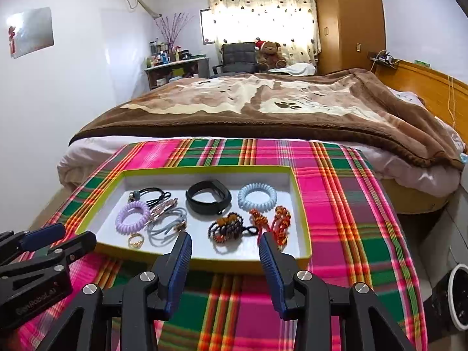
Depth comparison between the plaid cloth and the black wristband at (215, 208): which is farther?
The black wristband
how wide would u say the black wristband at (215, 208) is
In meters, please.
0.058m
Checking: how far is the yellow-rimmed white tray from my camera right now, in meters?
0.167m
